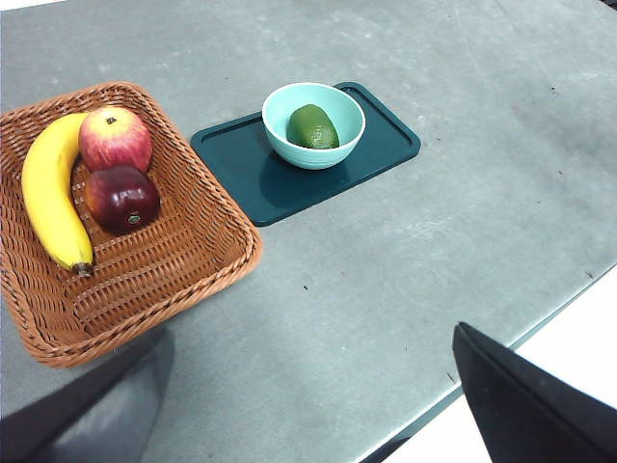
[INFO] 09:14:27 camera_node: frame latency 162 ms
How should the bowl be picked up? Grip its rim and keep it level
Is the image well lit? Yes, the scene is brightly lit and the objects are easy to make out.
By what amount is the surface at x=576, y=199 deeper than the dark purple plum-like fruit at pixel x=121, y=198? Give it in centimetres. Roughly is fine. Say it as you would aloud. Fifteen centimetres
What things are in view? A brown wicker basket with a banana and two reddish fruits, a dark tray, and a light green bowl holding a green fruit, all on a grey surface.
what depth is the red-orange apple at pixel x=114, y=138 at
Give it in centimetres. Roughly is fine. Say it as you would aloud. Forty-two centimetres
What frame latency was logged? 162 ms
